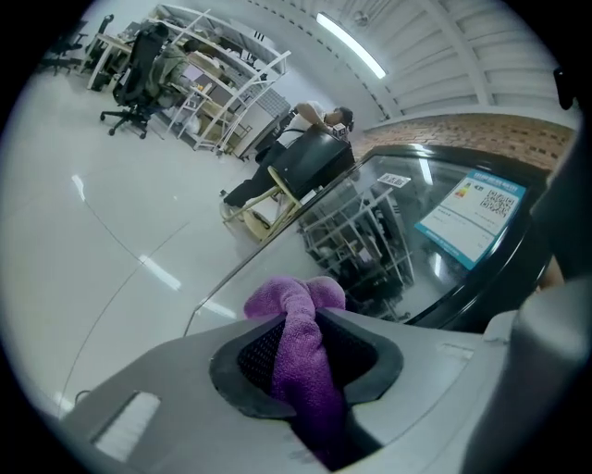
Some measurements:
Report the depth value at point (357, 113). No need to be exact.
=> 206 cm
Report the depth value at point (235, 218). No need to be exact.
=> 149 cm
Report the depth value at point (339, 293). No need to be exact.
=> 11 cm
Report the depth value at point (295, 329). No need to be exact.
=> 8 cm
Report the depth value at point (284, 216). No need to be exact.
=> 111 cm
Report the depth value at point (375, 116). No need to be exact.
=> 197 cm
